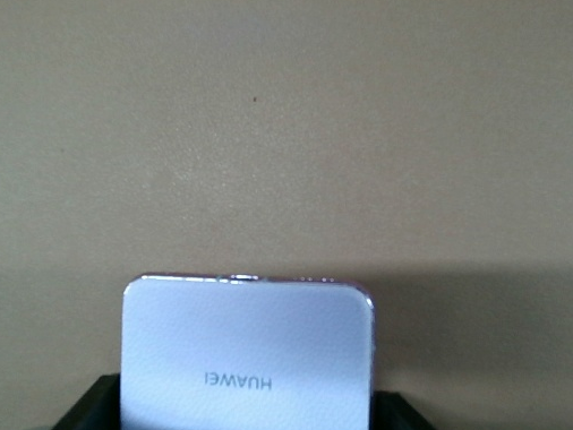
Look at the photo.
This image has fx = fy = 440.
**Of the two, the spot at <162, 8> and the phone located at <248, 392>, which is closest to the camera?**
The phone located at <248, 392>, by the look of it.

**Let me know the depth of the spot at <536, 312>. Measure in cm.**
13.2 centimeters, roughly.

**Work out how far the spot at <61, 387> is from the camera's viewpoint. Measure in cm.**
That's 14.9 centimeters.

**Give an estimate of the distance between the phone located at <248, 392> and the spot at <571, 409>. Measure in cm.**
I'd say 9.7 centimeters.

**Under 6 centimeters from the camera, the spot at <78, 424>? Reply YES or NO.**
NO

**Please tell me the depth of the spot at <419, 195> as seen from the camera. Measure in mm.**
140 millimeters from the camera.

